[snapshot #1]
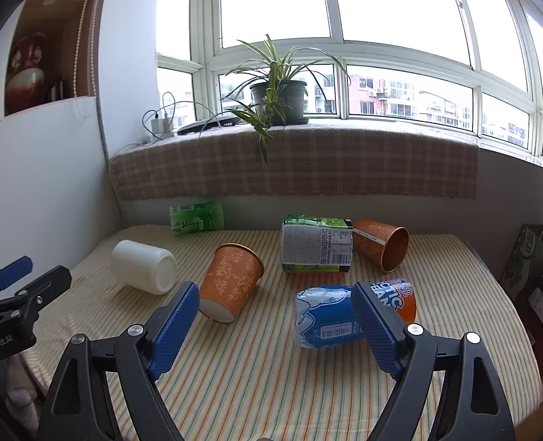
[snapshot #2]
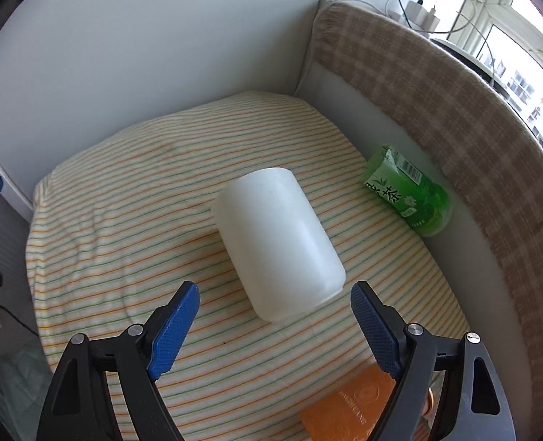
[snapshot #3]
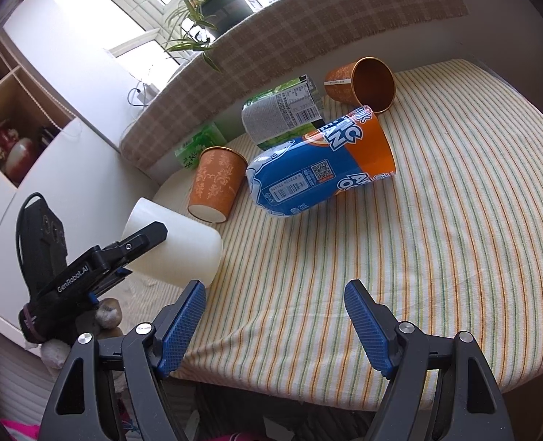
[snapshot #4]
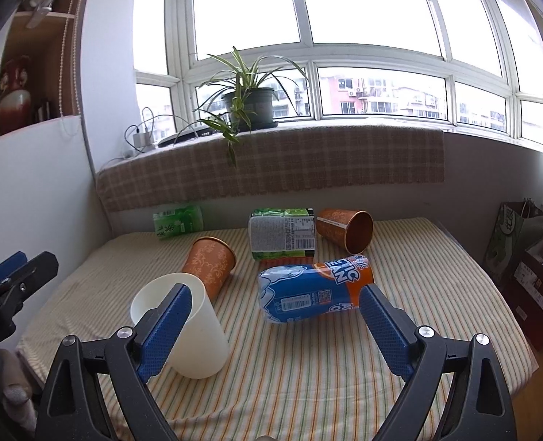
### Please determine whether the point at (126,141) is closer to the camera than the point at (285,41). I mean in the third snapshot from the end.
yes

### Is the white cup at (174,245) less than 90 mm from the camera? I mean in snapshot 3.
no

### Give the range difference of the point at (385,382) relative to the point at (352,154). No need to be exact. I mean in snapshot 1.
-236 mm, approximately.

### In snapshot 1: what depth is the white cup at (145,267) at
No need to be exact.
273 mm.

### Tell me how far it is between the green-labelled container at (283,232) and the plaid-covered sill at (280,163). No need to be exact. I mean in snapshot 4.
Estimated: 194 mm.

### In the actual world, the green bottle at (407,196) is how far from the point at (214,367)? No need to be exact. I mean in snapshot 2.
Looks like 251 mm.

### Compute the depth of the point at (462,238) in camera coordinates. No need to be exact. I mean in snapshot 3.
About 113 mm from the camera.

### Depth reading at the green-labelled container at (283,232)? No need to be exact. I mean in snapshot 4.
The depth is 319 mm.

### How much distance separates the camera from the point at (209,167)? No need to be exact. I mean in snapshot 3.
Roughly 271 mm from the viewpoint.

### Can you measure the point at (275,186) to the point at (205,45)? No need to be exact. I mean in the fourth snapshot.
Roughly 1096 mm.

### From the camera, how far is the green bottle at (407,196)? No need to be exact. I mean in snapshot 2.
That's 214 mm.

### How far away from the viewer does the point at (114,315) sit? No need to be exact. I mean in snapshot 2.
The depth is 146 mm.

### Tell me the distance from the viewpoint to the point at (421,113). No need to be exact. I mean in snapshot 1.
Looks like 956 mm.

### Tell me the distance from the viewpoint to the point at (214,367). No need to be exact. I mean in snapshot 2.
I'd estimate 143 mm.

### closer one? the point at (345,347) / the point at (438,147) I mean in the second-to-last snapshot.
It's the point at (345,347).

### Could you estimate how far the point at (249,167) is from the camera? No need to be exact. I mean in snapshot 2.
It's 243 mm away.

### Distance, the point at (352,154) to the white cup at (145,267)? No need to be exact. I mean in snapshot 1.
399 mm or so.

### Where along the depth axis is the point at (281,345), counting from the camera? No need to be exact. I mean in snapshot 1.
I'd say 220 mm.

